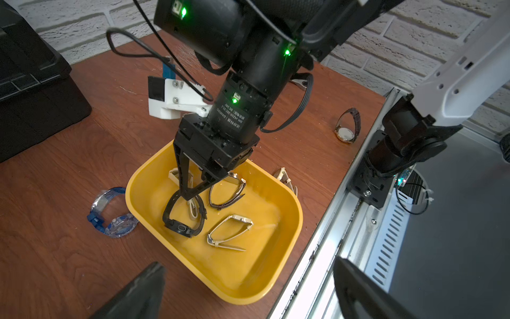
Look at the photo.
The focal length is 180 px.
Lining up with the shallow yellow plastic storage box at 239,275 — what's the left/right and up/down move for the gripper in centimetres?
left: 1.8 and down: 17.4
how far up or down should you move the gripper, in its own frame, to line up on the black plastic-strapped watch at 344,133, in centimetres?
down: 4.6
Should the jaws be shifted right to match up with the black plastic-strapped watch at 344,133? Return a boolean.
true
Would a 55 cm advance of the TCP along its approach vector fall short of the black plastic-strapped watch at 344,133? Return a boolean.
false
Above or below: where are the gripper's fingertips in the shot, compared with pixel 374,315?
above
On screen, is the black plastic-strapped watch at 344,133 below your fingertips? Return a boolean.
false
